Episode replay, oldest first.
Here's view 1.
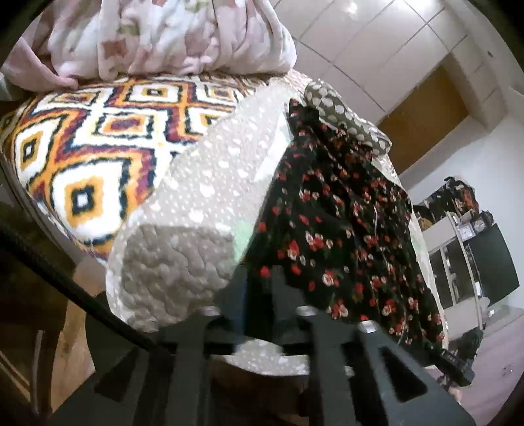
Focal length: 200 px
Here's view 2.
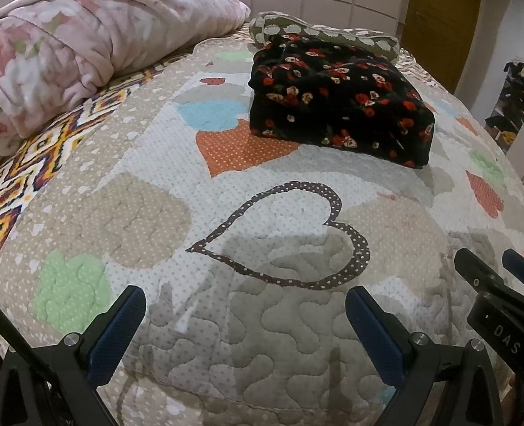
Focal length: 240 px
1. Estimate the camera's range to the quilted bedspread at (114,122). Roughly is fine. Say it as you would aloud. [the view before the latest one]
nineteen centimetres
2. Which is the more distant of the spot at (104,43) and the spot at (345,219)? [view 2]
the spot at (104,43)
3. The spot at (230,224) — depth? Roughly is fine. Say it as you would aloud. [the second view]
eighteen centimetres
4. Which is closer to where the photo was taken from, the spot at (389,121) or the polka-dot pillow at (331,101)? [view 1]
the polka-dot pillow at (331,101)
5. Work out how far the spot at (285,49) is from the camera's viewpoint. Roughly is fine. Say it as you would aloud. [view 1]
forty-eight centimetres
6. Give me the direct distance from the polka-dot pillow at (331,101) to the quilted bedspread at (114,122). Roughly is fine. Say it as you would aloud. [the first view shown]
sixty-five centimetres
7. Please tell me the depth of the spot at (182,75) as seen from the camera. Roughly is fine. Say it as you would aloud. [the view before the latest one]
thirty-three centimetres
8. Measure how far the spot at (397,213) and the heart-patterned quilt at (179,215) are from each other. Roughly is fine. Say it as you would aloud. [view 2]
twenty centimetres
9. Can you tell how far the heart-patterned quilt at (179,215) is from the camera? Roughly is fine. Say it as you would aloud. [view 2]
eighteen centimetres
